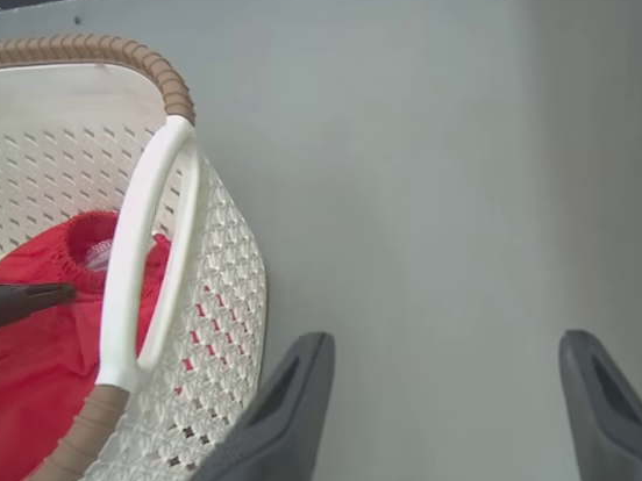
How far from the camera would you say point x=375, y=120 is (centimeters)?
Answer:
43.6 cm.
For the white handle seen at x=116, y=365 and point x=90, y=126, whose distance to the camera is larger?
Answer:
Point x=90, y=126.
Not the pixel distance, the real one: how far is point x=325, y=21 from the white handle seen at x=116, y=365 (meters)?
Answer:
0.383 m.
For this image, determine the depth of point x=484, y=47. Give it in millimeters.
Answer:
440 mm.
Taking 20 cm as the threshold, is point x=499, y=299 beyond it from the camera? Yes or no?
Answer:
Yes.
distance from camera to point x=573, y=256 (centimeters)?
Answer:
32.8 cm.
